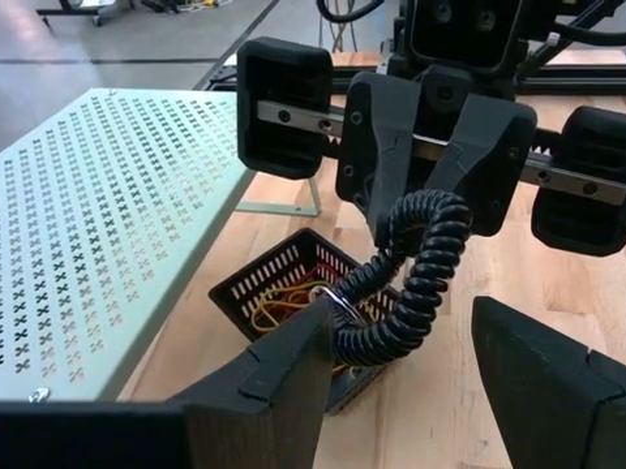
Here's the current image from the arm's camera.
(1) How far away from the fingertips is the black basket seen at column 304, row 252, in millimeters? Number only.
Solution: 327
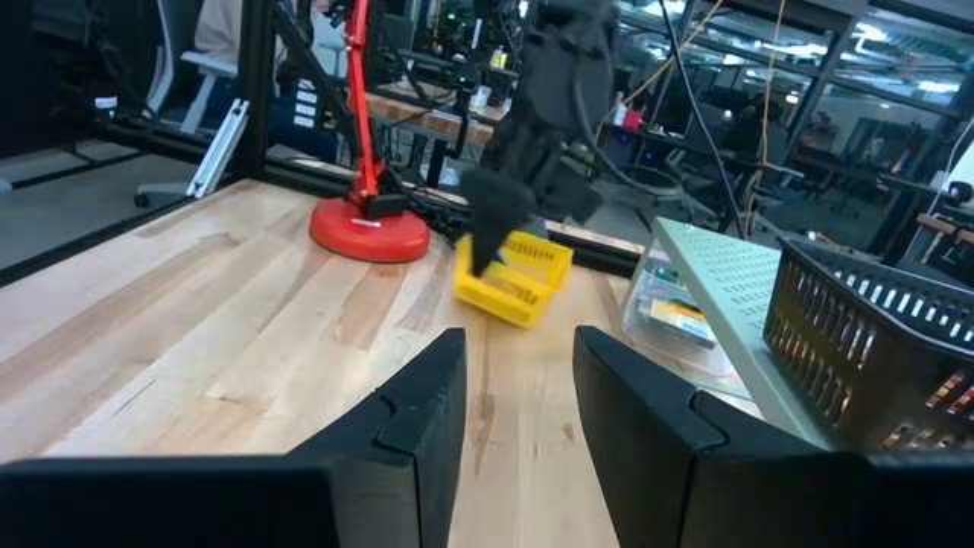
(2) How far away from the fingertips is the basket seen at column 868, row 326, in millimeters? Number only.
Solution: 139
